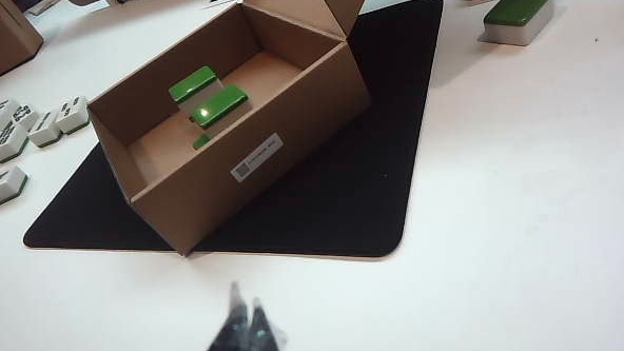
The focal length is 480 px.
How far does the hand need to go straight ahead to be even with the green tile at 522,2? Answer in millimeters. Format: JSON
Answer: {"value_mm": 302}
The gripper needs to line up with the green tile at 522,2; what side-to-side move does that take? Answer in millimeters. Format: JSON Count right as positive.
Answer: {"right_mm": 176}
